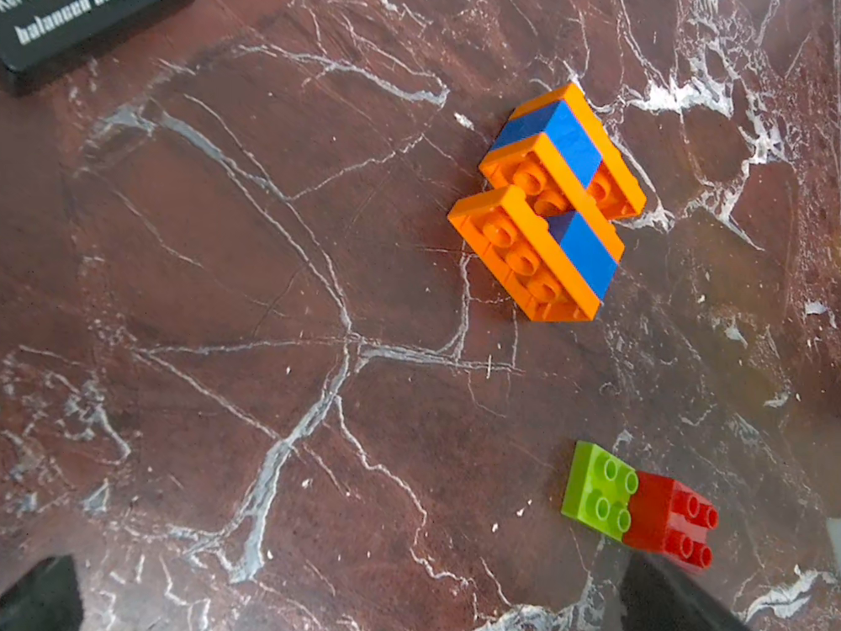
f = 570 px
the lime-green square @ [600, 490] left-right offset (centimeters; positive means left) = -11
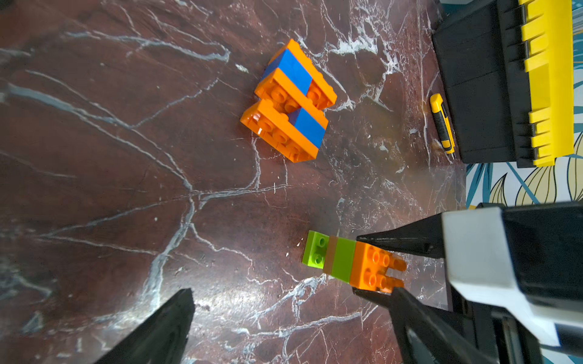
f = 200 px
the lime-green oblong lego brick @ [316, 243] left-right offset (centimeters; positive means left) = -3
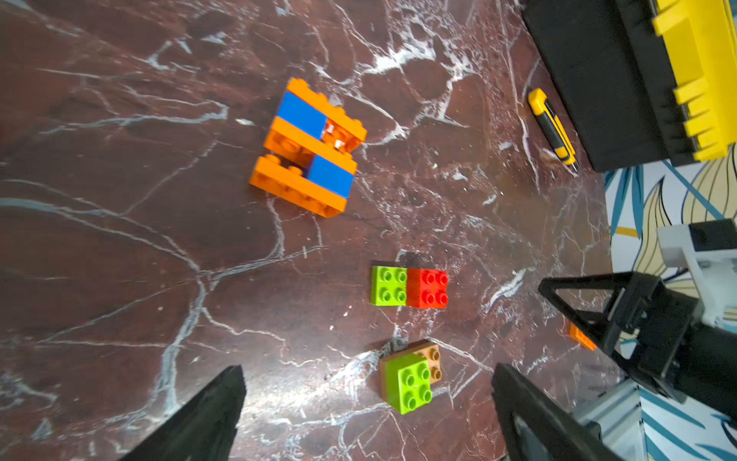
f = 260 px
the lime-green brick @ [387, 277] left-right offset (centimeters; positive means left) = -2
